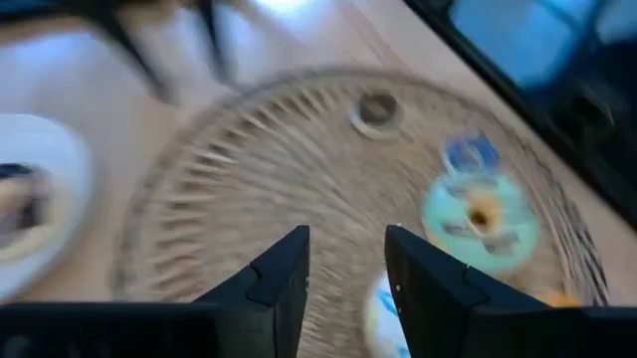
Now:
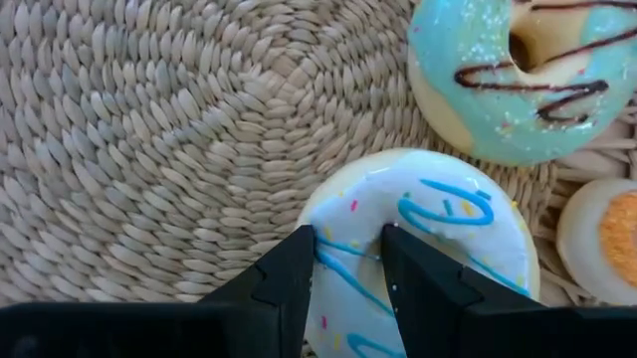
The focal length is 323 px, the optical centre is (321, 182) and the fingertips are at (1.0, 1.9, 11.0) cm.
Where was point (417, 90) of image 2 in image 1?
[428, 233]
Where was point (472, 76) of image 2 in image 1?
[452, 230]
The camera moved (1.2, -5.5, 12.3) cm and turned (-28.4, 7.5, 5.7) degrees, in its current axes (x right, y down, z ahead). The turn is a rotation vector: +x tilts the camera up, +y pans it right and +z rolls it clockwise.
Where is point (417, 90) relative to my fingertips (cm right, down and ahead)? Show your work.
Same point in image 1: (428, 233)
Lens distortion: small
With the camera's turn undone = (428, 233) rotated by (28.4, -7.5, -5.7) degrees = (383, 60)
Disparity in x = 383 - 417 = -34 px
Pixels from centre = 383 - 321 = 62 px
Depth = (focal length · move right - pixels from centre · move ahead) / disparity = (323 · 1.2 - 62 · 12.3) / (-34) = (387.6 - 762.6) / (-34) = -375 / (-34) = 11.0 cm
Right of the camera = (x - centre x) · depth / focal length = (417 - 321) · 11.0 / 323 = 3.3 cm
Down from the camera = (y - centre y) · depth / focal length = (90 - 182) · 11.0 / 323 = -3.1 cm
Offset = (right, down, depth) - fingertips = (3.3, -3.1, 11.0) - (1.0, 1.9, 11.0) = (2.3, -5.0, 0.0) cm
Between the fingers? no
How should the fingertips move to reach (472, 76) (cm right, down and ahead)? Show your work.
Same point in image 1: (452, 230)
Lens distortion: small
With the camera's turn undone = (452, 230) rotated by (28.4, -7.5, -5.7) degrees = (407, 54)
Disparity in x = 407 - 472 = -65 px
Pixels from centre = 407 - 321 = 86 px
Depth = (focal length · move right - pixels from centre · move ahead) / disparity = (323 · 1.2 - 86 · 12.3) / (-65) = (387.6 - 1057.8) / (-65) = -670.2 / (-65) = 10.3 cm
Right of the camera = (x - centre x) · depth / focal length = (472 - 321) · 10.3 / 323 = 4.8 cm
Down from the camera = (y - centre y) · depth / focal length = (76 - 182) · 10.3 / 323 = -3.4 cm
Offset = (right, down, depth) - fingertips = (4.8, -3.4, 10.3) - (1.0, 1.9, 11.0) = (3.8, -5.3, -0.7) cm
Between the fingers? no
